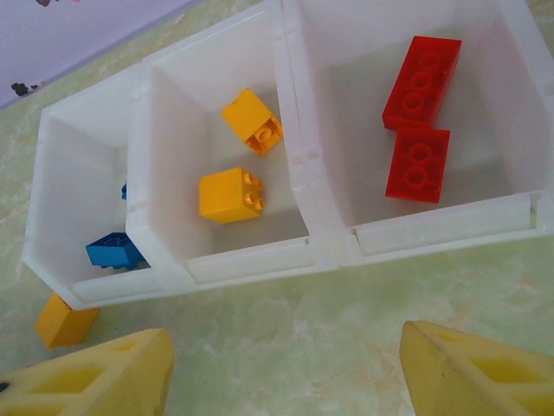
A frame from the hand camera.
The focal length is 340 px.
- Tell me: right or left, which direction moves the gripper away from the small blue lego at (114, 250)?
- Right.
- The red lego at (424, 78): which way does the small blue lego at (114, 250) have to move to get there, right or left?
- Right.
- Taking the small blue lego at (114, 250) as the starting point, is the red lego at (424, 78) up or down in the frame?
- Up.
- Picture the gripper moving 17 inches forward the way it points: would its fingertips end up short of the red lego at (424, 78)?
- No.
